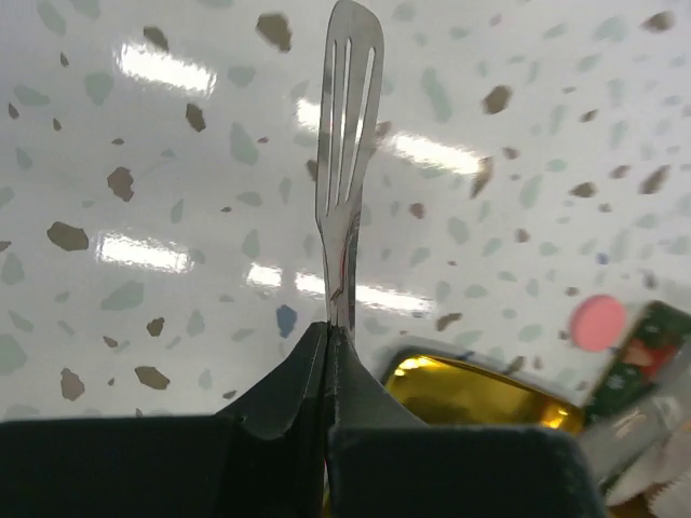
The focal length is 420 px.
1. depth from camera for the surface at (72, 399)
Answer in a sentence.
The surface at (72, 399) sits 23.9 centimetres from the camera.
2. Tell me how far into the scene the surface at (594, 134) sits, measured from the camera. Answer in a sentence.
From the lens, the surface at (594, 134) is about 26.9 centimetres away.
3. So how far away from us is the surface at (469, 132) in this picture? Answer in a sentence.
In camera coordinates, the surface at (469, 132) has a depth of 24.8 centimetres.
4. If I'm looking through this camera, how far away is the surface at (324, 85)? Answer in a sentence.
The surface at (324, 85) has a depth from the camera of 21.9 centimetres.
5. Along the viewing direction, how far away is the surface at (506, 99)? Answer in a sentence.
The camera is separated from the surface at (506, 99) by 24.8 centimetres.
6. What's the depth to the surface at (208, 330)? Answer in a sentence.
By my estimate, the surface at (208, 330) is 24.6 centimetres from the camera.
